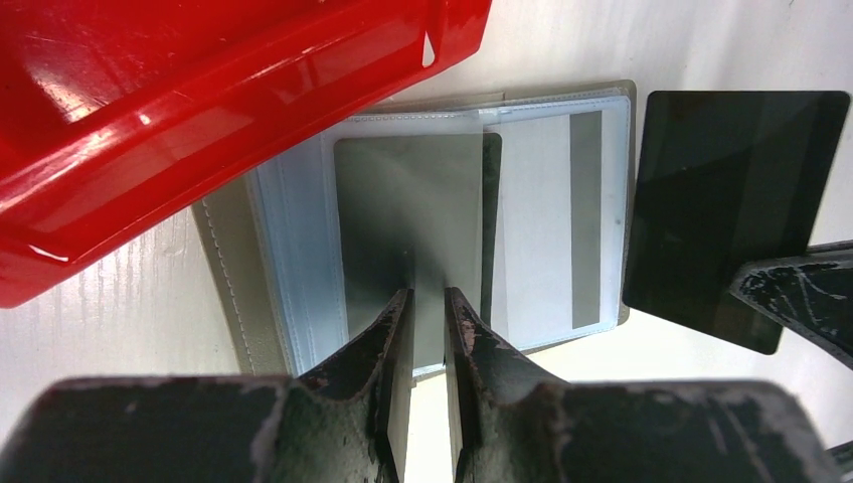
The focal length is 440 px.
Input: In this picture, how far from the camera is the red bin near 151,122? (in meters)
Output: Somewhere near 0.076 m.
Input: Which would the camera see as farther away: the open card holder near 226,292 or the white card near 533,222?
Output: I'd go with the white card.
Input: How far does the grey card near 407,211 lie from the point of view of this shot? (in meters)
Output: Roughly 0.137 m.
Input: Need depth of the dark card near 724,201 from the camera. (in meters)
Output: It's about 0.146 m away.
